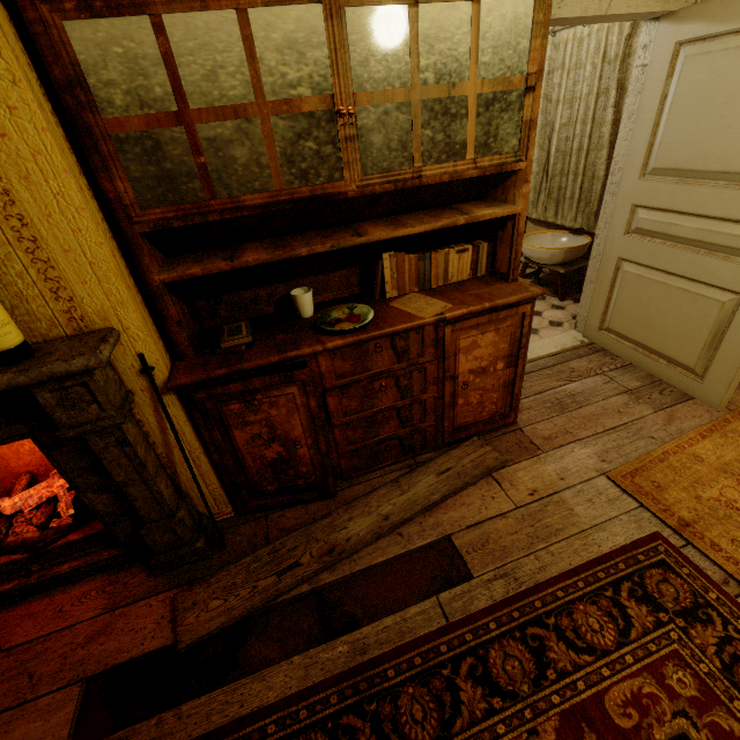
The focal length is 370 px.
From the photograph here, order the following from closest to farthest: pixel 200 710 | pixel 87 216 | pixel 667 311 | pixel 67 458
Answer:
1. pixel 87 216
2. pixel 200 710
3. pixel 67 458
4. pixel 667 311

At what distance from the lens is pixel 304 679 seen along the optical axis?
1.45m

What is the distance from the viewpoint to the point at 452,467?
2.19 meters

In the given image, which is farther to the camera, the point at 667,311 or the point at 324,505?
the point at 667,311

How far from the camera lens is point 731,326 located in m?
2.18

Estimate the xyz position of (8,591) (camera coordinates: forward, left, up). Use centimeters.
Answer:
(180, 176, -108)

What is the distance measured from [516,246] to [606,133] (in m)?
2.39

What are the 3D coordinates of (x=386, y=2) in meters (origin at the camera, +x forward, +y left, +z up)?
(1.29, -0.06, 1.28)

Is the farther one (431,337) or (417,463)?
(417,463)

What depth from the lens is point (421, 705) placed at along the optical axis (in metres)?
1.34

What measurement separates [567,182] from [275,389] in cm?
391

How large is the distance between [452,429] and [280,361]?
3.97 feet

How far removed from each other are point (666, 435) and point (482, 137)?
6.75 feet

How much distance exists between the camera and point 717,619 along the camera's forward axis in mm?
1468

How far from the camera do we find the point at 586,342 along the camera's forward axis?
3.19 m

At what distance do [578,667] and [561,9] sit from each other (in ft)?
9.72

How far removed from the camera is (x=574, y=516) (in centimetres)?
190

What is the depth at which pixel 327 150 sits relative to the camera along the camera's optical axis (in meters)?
1.41

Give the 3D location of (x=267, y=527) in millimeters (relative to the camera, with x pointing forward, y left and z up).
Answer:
(2027, 561, -865)

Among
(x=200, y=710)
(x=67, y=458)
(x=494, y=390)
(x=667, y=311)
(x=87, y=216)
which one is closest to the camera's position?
(x=87, y=216)

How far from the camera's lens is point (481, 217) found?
5.96 feet

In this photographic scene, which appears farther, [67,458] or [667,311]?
[667,311]

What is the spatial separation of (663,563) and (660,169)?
2.29 m
